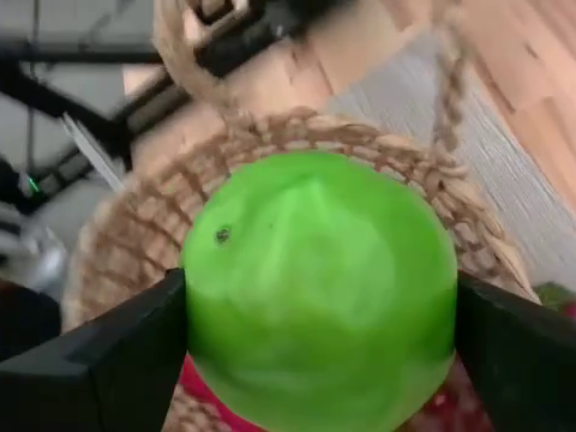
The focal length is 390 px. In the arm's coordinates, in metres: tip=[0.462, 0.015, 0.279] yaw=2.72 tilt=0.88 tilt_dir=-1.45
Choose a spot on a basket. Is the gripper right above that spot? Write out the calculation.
Basket: pixel (481, 228)
Spot straight below the gripper: (325, 283)
Gap right in the picture ~ 0.035 m
Gap up in the picture ~ 0.037 m
Picture right, in the arm's axes = (cos(yaw), sin(yaw)) = (cos(2.72), sin(2.72)) = (-0.912, 0.409)
Picture up, in the arm's axes = (-sin(yaw), cos(yaw)) = (-0.409, -0.912)
Move = gap right * picture right + gap up * picture up = 0.035 * (-0.912, 0.409) + 0.037 * (-0.409, -0.912) = (-0.047, -0.019) m
Target = tip + move = (0.462, 0.015) + (-0.047, -0.019) = (0.415, -0.004) m
Distance to move = sqrt((-0.047)**2 + (-0.019)**2) = 0.051 m
Lined up (within 0.02 m)? 0.051 >= 0.02, so no
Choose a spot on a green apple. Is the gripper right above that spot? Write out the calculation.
Green apple: pixel (319, 294)
Spot straight below the gripper: (325, 283)
Gap right in the picture ~ 0.012 m
Gap up in the picture ~ -0.008 m
Picture right, in the arm's axes = (cos(yaw), sin(yaw)) = (cos(2.72), sin(2.72)) = (-0.912, 0.409)
Picture up, in the arm's axes = (-sin(yaw), cos(yaw)) = (-0.409, -0.912)
Move = gap right * picture right + gap up * picture up = 0.012 * (-0.912, 0.409) + (-0.008) * (-0.409, -0.912) = (-0.008, 0.012) m
Target = tip + move = (0.462, 0.015) + (-0.008, 0.012) = (0.454, 0.027) m
Distance to move = sqrt((-0.008)**2 + 0.012**2) = 0.014 m
Lined up (within 0.02 m)? 0.014 < 0.02, so yes
